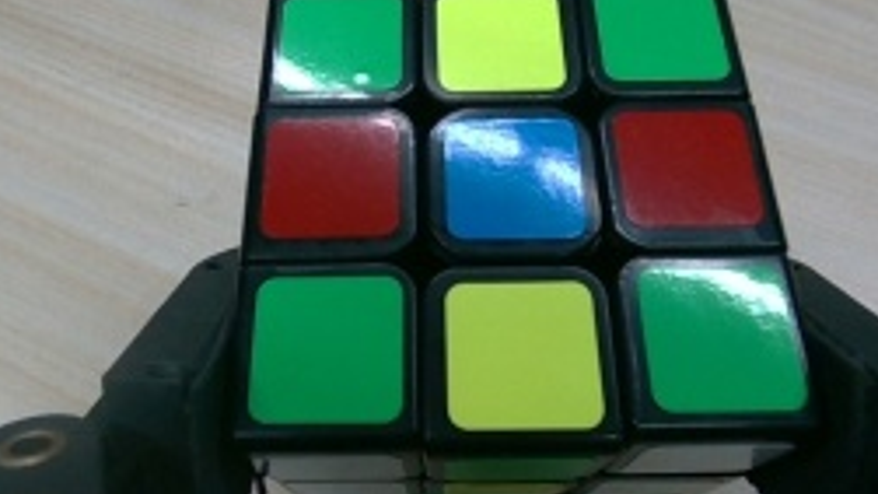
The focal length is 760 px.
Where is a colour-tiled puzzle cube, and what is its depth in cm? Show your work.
Position in the image: (519, 334)
Opposite edges: (243, 256), (781, 245)
Span in the image = sqrt((781 - 243)^2 + (256 - 245)^2) = 538 px
Actual span ≈ 4.9 cm
Distance from the camera = focal length * actual span / span in the image = 760 * 4.9 / 538 = 6.9 cm
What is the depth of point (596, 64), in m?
0.075
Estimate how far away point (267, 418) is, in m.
0.064
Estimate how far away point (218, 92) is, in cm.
17.0
